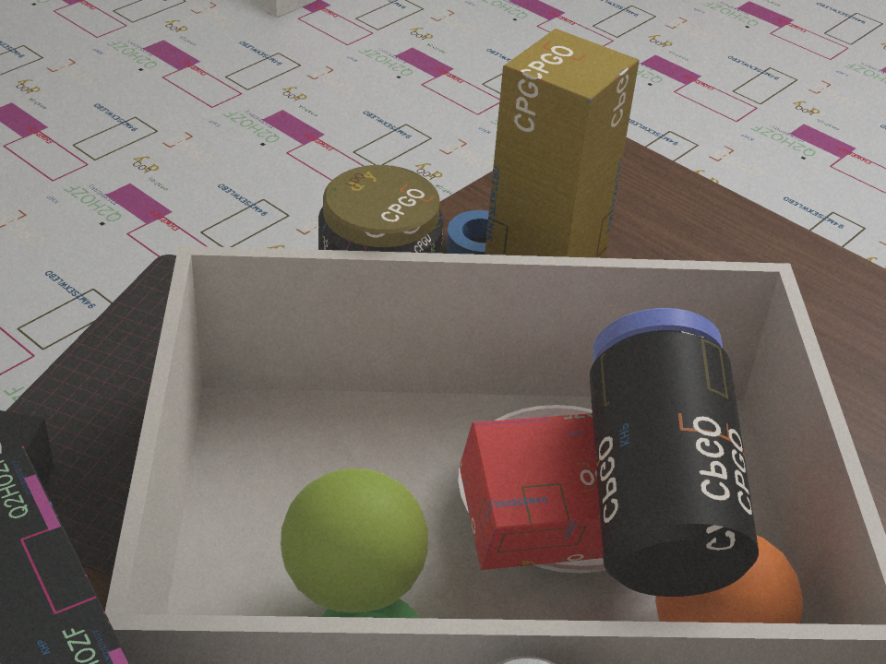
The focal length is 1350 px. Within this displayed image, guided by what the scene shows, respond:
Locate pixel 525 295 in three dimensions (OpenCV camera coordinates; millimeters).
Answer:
(55, -24, 892)

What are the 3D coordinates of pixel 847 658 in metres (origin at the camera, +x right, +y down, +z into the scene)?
(0.202, 0.163, 0.674)

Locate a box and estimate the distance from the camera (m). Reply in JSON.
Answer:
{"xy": [559, 148], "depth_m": 0.921}

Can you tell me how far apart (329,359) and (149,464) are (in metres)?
0.222

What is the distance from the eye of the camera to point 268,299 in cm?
88.8

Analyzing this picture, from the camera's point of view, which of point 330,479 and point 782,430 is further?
point 782,430

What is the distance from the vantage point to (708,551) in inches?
26.55

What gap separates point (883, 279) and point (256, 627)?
2.118 feet

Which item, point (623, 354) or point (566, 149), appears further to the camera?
point (566, 149)

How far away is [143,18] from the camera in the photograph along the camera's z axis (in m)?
2.598

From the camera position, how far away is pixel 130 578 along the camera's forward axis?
2.189 feet

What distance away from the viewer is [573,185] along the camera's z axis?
0.931m

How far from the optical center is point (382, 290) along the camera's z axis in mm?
886

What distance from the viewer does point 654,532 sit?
2.186 feet

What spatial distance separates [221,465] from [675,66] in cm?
188.4

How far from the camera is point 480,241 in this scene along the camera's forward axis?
1090mm

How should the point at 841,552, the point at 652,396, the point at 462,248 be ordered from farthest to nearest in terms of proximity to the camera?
the point at 462,248 → the point at 841,552 → the point at 652,396

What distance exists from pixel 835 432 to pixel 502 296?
0.235 m
